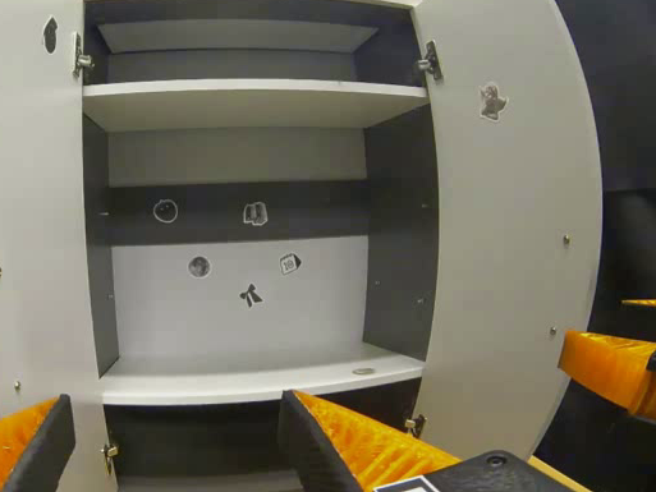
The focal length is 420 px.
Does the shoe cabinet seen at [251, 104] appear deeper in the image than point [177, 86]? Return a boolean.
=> true
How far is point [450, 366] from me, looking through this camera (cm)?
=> 50.3 cm
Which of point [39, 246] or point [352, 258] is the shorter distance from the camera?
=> point [39, 246]
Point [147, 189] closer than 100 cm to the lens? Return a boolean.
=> true
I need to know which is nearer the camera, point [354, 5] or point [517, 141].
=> point [517, 141]
